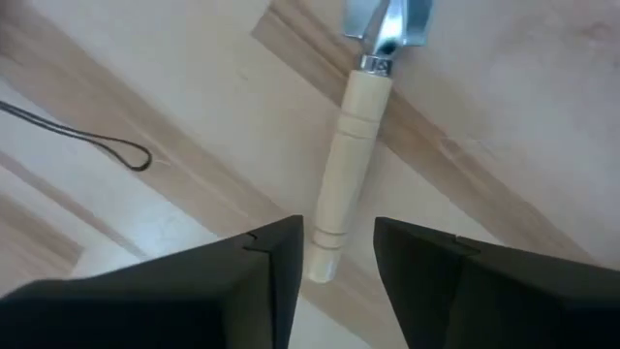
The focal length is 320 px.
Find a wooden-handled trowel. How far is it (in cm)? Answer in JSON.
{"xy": [386, 23], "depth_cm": 10.8}
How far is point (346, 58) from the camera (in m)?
0.123
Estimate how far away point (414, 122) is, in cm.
12.9
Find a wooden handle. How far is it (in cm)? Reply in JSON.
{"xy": [366, 95], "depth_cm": 11.5}
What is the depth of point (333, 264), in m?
0.142
